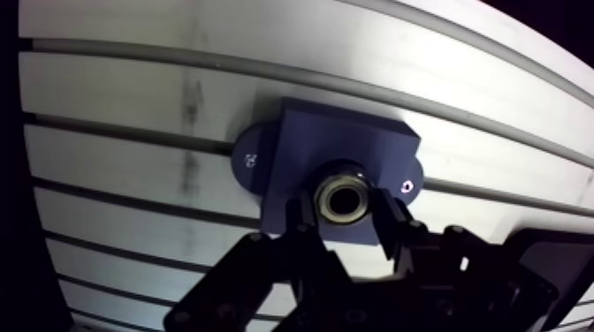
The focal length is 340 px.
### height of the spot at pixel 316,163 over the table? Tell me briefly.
It's 25 millimetres up.

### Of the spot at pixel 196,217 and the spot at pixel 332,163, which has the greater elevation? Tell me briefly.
It's the spot at pixel 332,163.

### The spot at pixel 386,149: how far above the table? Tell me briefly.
Its height is 24 millimetres.

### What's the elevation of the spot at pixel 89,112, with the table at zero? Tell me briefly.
It's 0 millimetres up.

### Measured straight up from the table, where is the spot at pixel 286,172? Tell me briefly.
Its height is 24 millimetres.

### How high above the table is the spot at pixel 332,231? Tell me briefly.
Its height is 25 millimetres.

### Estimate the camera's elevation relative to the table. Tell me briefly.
It's 181 millimetres up.

